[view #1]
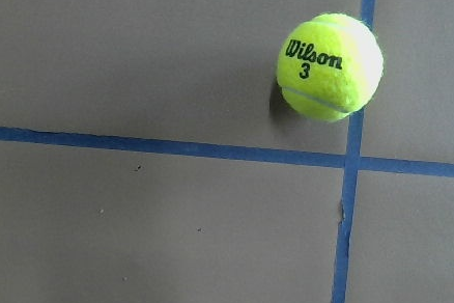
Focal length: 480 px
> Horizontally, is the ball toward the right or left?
right
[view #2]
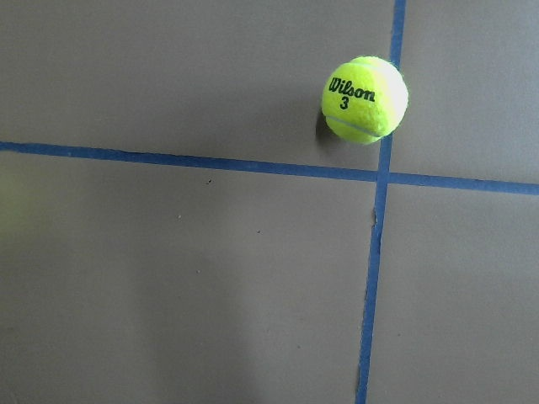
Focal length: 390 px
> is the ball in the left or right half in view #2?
right
